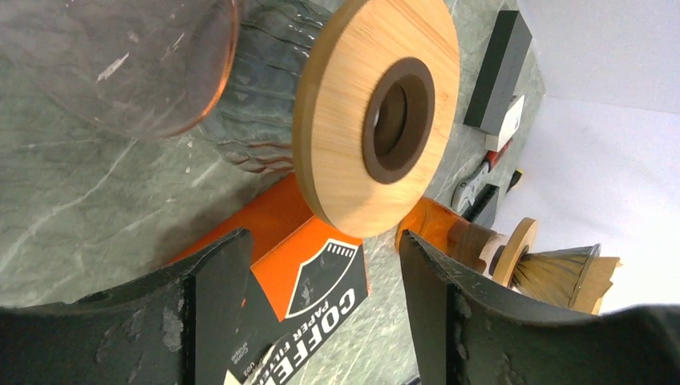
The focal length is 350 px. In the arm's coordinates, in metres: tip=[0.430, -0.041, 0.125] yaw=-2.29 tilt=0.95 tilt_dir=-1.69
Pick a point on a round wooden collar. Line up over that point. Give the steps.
Round wooden collar: pixel (376, 98)
Where the gripper would land: (197, 175)
Offset right in the picture ≈ 0.029 m
Offset up in the picture ≈ 0.055 m
Picture right, in the arm's axes = (cos(yaw), sin(yaw)) = (cos(-2.29), sin(-2.29)) = (-0.659, -0.752)
Picture up, in the arm's axes = (-sin(yaw), cos(yaw)) = (0.752, -0.659)
Move = offset right × picture right + offset up × picture up = 0.029 × (-0.659, -0.752) + 0.055 × (0.752, -0.659) = (0.022, -0.058) m
New position = tip + move = (0.430, -0.041) + (0.022, -0.058) = (0.452, -0.099) m
Length of the move = √(0.022² + (-0.058)²) = 0.062 m
Lined up to begin with (within 0.02 m)? 0.062 ≥ 0.02, so no
